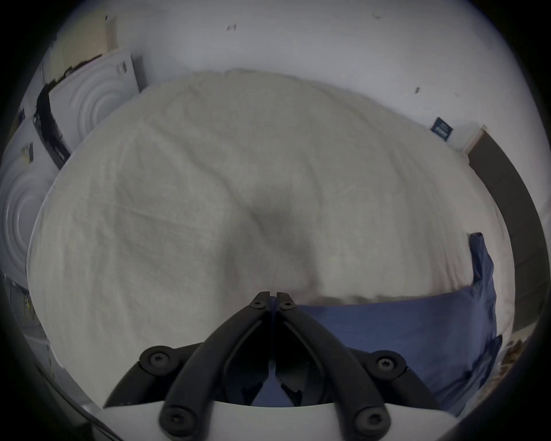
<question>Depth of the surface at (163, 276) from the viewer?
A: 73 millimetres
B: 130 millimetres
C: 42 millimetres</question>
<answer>B</answer>
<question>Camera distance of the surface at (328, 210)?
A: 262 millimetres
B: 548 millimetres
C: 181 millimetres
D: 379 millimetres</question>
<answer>C</answer>
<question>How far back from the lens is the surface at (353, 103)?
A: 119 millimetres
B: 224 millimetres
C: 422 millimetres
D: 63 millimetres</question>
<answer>C</answer>
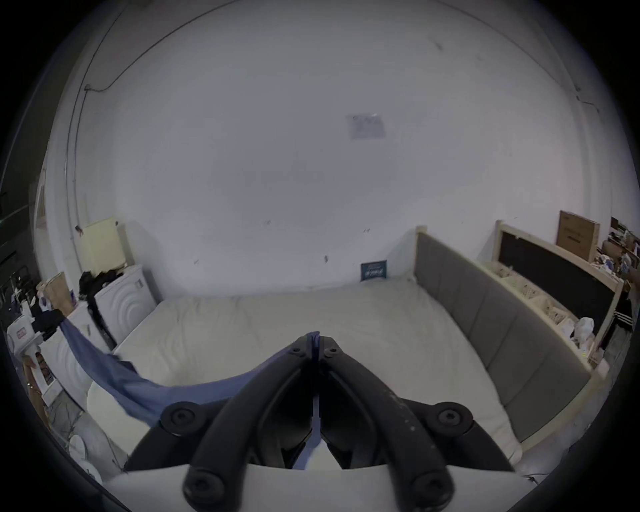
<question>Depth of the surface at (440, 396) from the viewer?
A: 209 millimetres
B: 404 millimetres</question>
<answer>B</answer>
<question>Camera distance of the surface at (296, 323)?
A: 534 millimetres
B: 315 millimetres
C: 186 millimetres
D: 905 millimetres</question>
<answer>D</answer>
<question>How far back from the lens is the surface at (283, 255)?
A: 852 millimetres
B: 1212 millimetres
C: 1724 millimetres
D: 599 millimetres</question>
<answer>B</answer>
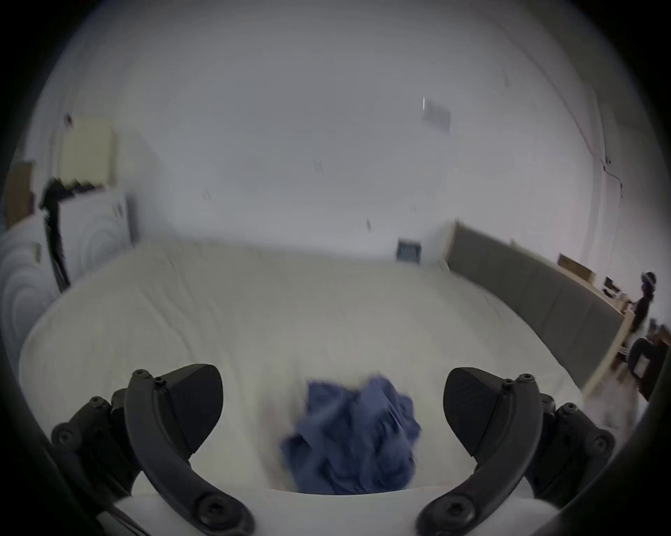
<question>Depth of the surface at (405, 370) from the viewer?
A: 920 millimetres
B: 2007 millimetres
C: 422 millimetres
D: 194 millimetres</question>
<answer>C</answer>
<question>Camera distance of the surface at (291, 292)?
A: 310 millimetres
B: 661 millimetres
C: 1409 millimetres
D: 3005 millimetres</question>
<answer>B</answer>
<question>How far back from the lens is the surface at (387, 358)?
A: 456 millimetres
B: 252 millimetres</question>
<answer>A</answer>
